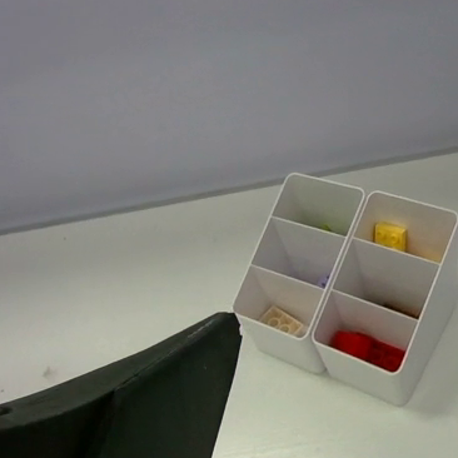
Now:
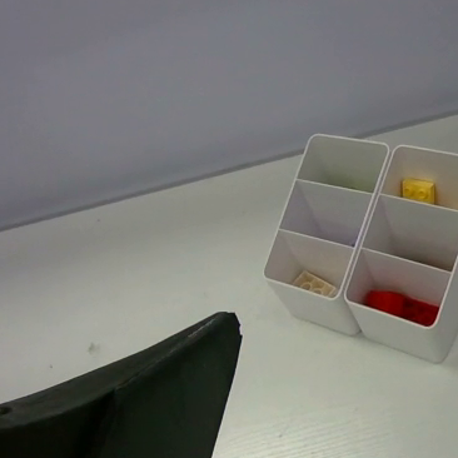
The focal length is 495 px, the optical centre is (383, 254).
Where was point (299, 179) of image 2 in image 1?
[274, 216]
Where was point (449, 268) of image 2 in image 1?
[416, 315]
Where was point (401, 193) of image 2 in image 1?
[373, 237]
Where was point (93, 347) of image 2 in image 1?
[49, 371]
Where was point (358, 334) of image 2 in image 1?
[323, 373]
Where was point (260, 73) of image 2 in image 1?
[241, 104]
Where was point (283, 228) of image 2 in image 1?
[255, 264]
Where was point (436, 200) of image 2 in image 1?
[407, 247]
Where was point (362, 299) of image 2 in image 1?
[329, 340]
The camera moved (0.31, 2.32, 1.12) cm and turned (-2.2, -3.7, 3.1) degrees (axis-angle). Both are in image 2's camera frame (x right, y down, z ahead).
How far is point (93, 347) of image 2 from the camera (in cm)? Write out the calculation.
Same point in image 1: (49, 371)
Lens distortion: too large to triangulate
Depth by eye ≈ 56.7 cm
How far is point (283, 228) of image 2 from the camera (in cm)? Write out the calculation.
Same point in image 1: (255, 264)
Lens distortion: small
Corrected for the turn = (255, 264) rotated by (2.2, 3.7, -3.1) degrees = (289, 251)
Shift in y = 251 - 228 = 23 px
Pixels from centre = 251 - 254 = -3 px
Depth = (focal length · move down - pixels from centre · move ahead) / shift = (495 · 2.32 - (-3) · 1.12) / 23 = (1148.4 - (-3.36)) / 23 = 1151.76 / 23 = 50.1 cm
